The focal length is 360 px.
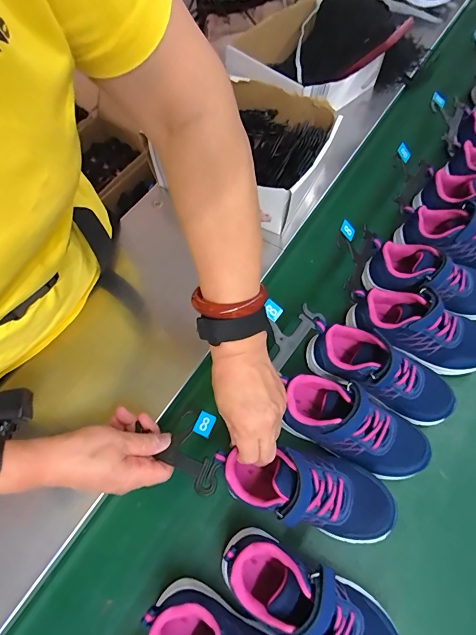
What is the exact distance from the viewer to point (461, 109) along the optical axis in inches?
22.72

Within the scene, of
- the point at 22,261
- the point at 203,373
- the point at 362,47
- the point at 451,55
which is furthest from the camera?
the point at 451,55

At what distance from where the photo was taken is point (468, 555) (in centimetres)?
39.6

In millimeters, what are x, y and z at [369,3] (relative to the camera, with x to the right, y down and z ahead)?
(219, -526, 606)

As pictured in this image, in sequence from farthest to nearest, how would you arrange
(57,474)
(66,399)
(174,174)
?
(66,399), (57,474), (174,174)

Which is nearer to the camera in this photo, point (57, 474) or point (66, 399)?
point (57, 474)

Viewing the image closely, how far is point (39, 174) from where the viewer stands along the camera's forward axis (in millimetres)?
208

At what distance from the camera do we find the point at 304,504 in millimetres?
329

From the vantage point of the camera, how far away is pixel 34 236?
22.9cm

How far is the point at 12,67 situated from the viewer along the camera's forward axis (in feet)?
0.560

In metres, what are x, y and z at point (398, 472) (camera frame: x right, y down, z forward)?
(0.167, 0.162, 0.378)

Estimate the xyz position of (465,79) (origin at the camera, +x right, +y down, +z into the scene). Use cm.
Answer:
(40.9, -42.7, 65.1)

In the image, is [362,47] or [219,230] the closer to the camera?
[219,230]

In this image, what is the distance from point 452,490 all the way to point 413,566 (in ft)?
0.303

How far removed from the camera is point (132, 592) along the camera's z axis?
36.9 centimetres

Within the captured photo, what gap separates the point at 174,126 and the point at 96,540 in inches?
16.34

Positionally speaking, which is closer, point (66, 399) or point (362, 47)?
point (66, 399)

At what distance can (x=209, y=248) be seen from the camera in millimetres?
303

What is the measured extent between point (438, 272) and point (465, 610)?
367 millimetres

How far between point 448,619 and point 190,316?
0.501 m

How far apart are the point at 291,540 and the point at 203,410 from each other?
0.533ft

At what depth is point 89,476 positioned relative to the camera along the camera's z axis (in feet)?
1.048

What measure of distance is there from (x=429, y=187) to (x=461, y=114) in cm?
14.3
